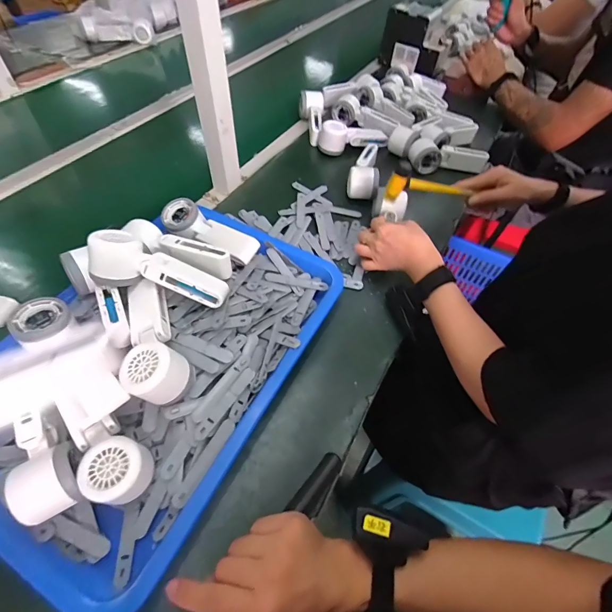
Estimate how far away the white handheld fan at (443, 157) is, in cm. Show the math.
Edge pixels: (408, 152), (483, 169)
Physical size ≈ 16.5 cm
Size in the image = √((483 - 408)² + (169 - 152)²) = 77 px
Focal length ≈ 350 px
Depth = focal length × physical size / size in the image = 350 × 16.5 / 77 = 75.0 cm
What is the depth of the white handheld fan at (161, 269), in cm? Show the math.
Edge pixels: (87, 255), (226, 284)
Physical size ≈ 17.6 cm
Size in the image = √((226 - 87)² + (284 - 255)²) = 142 px
Depth = focal length × physical size / size in the image = 350 × 17.6 / 142 = 43.4 cm
